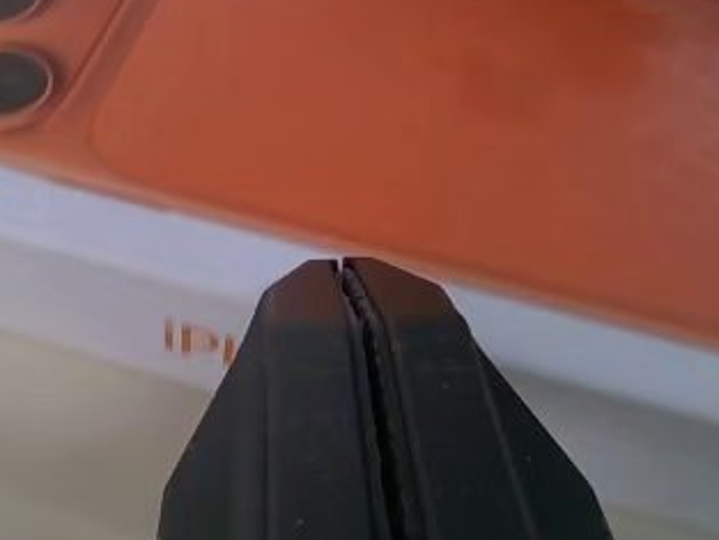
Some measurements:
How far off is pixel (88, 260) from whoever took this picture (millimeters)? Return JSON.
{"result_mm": 111}

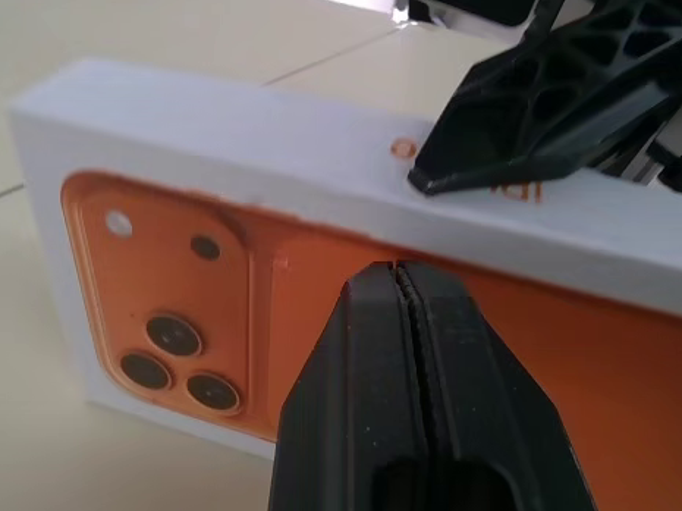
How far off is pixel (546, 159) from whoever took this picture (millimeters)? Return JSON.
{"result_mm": 106}

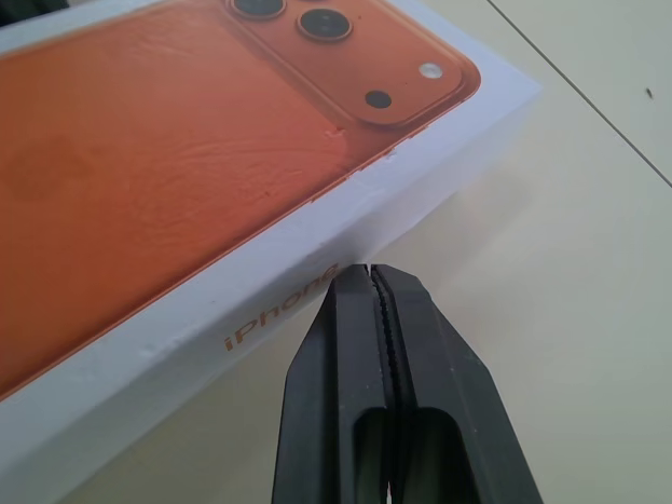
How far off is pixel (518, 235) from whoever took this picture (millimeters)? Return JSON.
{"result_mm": 158}

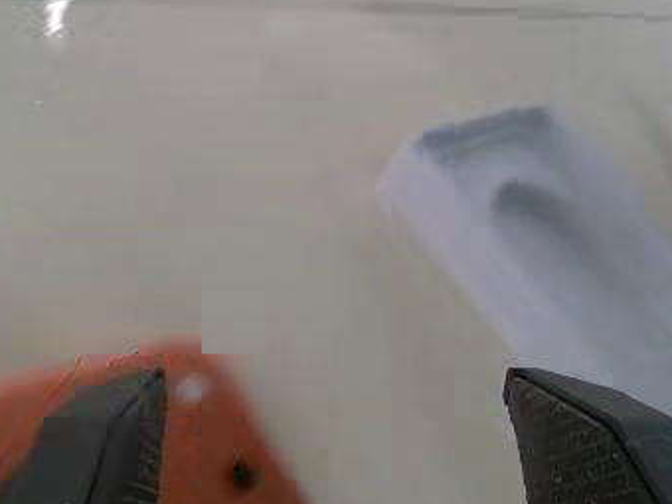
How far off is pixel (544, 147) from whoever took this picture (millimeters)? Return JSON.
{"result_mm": 316}

